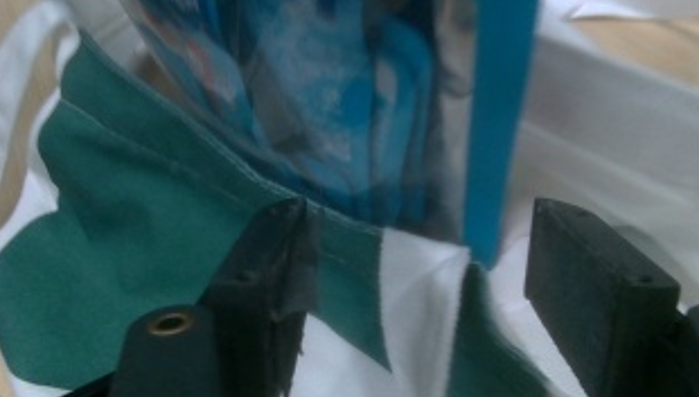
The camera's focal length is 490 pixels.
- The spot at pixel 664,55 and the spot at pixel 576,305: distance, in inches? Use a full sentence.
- A straight line from the spot at pixel 664,55 to the spot at pixel 576,305 would be 9.5in long.
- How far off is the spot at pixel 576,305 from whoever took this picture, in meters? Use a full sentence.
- The camera sees the spot at pixel 576,305 at a depth of 0.082m.
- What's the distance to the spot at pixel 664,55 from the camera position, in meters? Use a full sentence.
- Looking through the camera, the spot at pixel 664,55 is about 0.258m away.
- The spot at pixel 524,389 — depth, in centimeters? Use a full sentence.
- Looking through the camera, the spot at pixel 524,389 is about 17.7cm away.
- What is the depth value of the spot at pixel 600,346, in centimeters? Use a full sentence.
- Measured from the camera, the spot at pixel 600,346 is 7.4cm away.
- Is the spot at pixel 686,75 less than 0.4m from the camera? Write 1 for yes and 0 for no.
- 1
